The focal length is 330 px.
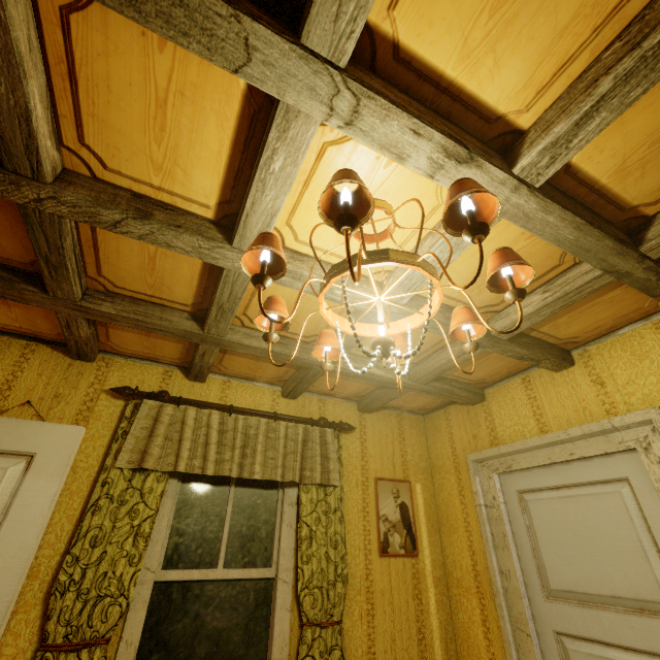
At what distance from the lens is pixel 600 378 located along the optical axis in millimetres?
2332

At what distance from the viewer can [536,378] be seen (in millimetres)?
2750

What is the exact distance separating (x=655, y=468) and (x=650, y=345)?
75 centimetres

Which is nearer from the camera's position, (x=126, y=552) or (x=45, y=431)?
(x=45, y=431)

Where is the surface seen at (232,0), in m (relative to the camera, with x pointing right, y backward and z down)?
(-0.25, -0.85, -0.84)

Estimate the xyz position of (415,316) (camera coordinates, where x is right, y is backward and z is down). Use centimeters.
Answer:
(36, -141, -6)

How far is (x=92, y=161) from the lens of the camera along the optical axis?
52.3 inches

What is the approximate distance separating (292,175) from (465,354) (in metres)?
1.79

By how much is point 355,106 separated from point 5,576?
87.0 inches

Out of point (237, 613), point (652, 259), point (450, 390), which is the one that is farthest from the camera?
point (450, 390)

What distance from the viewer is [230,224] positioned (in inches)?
62.4

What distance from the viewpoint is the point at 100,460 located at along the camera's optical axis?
233cm

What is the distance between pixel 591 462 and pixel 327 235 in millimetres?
2397

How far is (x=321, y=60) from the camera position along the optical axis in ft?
3.09

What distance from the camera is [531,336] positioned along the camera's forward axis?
7.90ft

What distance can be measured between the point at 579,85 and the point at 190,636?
11.4ft

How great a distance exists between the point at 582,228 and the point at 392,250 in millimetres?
954

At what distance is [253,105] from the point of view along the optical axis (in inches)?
45.3

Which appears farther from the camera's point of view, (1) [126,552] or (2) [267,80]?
(1) [126,552]

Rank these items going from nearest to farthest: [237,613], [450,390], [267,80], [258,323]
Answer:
[267,80] → [258,323] → [237,613] → [450,390]

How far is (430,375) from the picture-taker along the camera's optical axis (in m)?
2.73

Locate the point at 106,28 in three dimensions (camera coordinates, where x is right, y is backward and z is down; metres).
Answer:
(-0.66, -0.98, -0.90)

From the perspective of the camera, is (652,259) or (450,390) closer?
(652,259)
